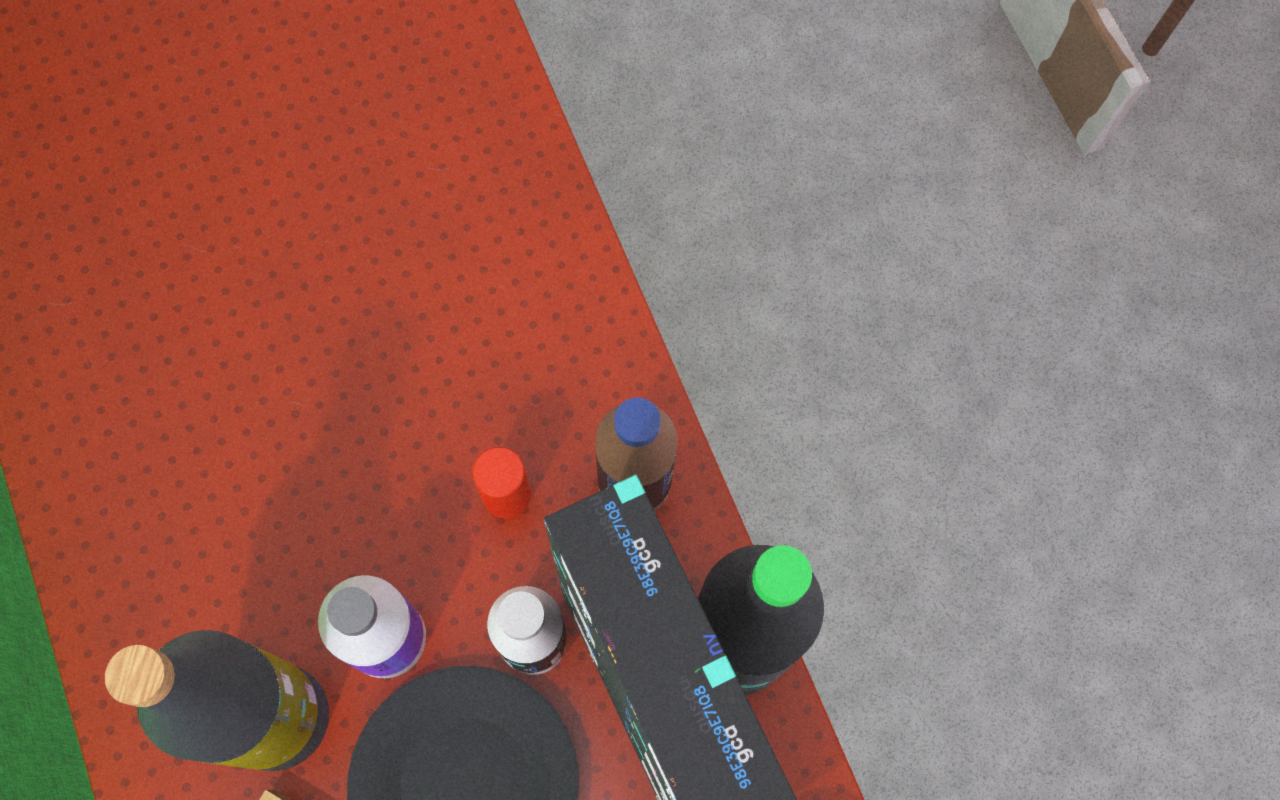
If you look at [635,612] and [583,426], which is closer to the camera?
[635,612]

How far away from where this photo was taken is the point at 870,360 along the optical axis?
2.074 m

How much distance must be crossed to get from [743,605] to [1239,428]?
5.029 ft

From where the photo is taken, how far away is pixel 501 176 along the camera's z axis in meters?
1.112

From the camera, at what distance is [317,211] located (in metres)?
1.100

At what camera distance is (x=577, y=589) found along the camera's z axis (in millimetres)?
730

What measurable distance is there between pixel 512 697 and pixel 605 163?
1331mm

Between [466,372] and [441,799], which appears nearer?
[441,799]

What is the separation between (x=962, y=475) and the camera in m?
2.023

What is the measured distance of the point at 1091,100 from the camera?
2.096m

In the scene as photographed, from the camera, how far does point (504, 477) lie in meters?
0.962

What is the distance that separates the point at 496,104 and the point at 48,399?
42.6 centimetres

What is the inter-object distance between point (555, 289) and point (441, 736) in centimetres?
35.6

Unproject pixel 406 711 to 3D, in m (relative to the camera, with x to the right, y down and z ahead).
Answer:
(-0.167, 0.223, 0.972)

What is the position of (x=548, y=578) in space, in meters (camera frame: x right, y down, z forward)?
(-0.068, 0.134, 1.014)

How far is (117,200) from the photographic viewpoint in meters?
1.101

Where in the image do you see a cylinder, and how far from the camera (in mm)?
[502, 482], 960 mm
